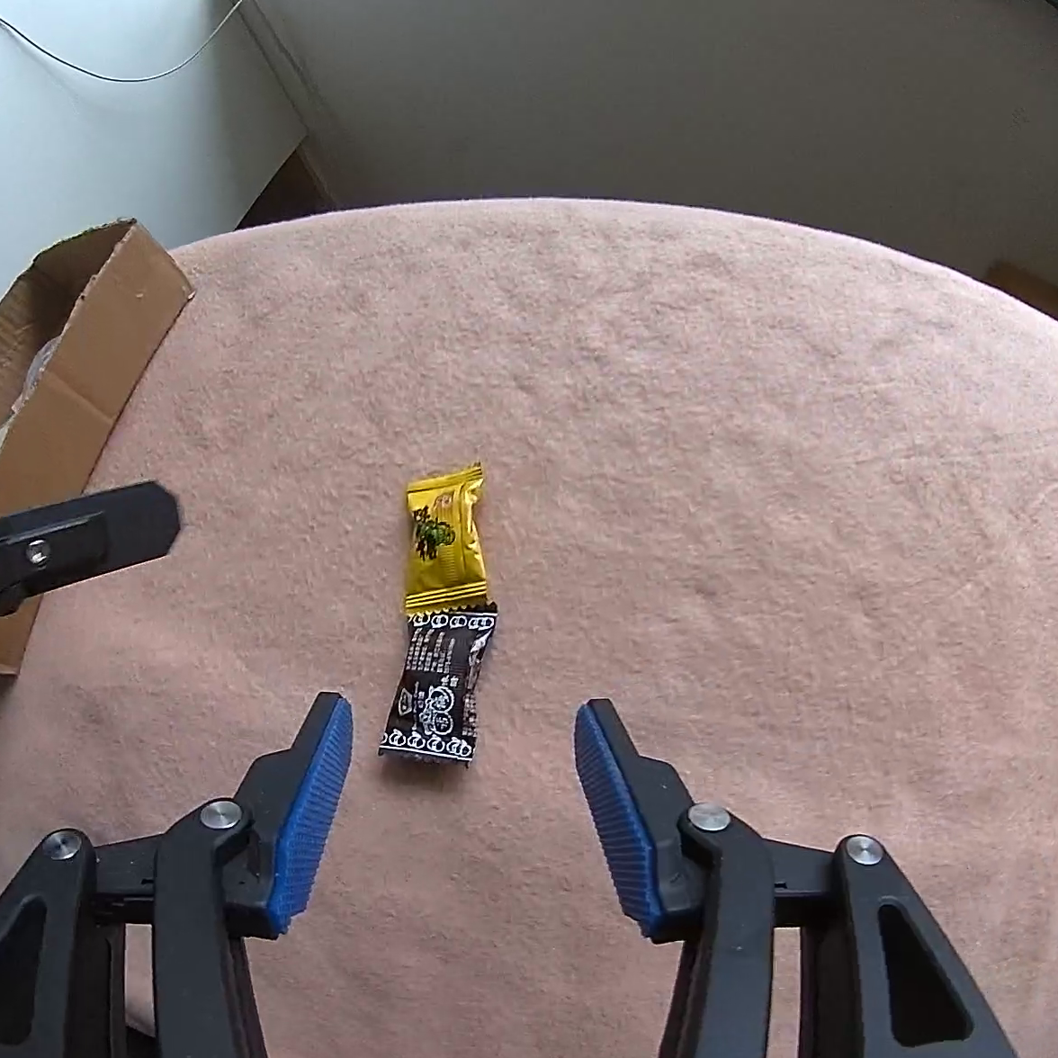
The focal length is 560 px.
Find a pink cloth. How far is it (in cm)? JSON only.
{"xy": [811, 497], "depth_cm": 17.9}
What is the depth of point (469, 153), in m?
0.56
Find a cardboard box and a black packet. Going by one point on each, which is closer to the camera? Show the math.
Cardboard box: at (106, 290), depth ≈ 23.6 cm
Black packet: at (432, 724), depth ≈ 17.9 cm
Compare the depths: 17.9 < 23.6
Closer to the camera: black packet
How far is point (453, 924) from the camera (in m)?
0.16
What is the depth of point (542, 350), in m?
0.23
